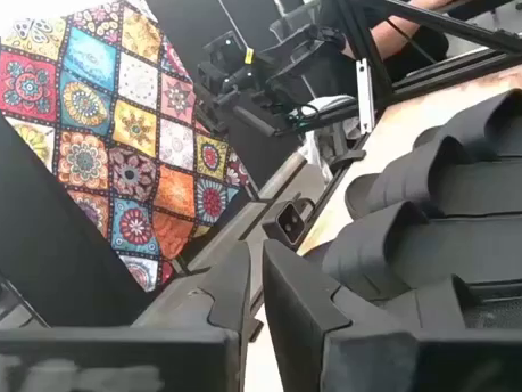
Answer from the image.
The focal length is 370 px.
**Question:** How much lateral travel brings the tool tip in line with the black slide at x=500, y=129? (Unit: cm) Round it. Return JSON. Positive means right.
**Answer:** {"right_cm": 28}

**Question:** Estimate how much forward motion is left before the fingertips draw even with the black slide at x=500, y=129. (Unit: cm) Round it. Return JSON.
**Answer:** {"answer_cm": 28}

